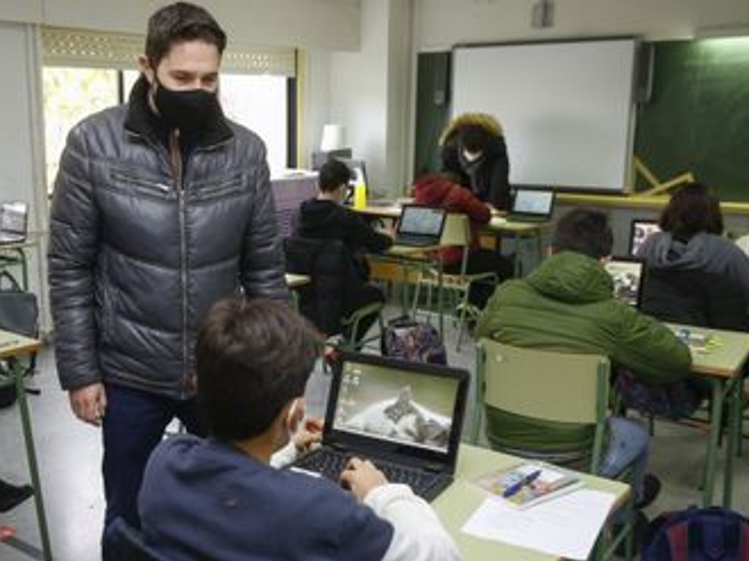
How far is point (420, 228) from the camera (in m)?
6.09
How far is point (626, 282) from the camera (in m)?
3.59
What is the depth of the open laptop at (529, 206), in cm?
710.5
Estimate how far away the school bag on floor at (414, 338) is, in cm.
360.4
